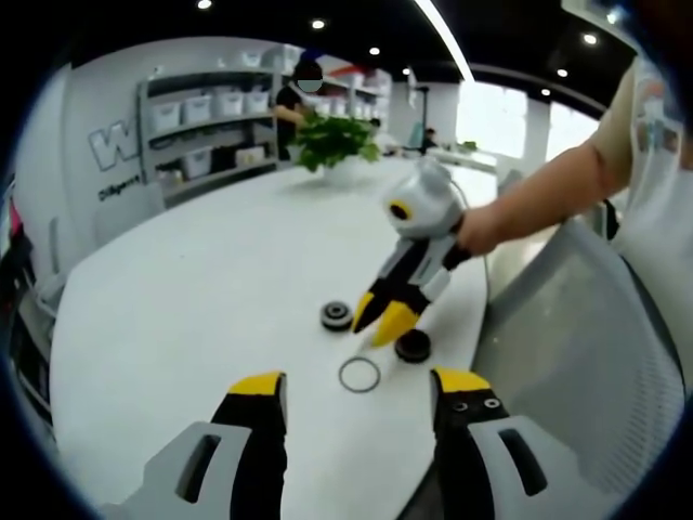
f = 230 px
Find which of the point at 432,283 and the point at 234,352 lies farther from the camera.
the point at 234,352
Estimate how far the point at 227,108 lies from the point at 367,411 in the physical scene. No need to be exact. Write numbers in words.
two hundred thirty-nine centimetres
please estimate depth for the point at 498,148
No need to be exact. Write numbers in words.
three hundred eighty-one centimetres
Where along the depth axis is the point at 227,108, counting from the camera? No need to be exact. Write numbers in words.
one hundred fifty-two centimetres
